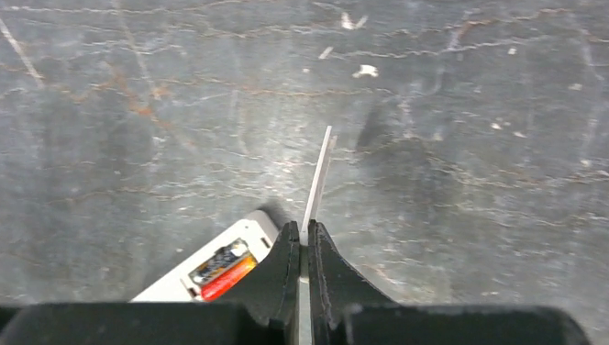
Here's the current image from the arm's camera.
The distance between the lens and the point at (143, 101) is 23.6 cm.
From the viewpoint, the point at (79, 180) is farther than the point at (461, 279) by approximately 6.6 cm.
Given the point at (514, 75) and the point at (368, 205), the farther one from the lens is the point at (368, 205).
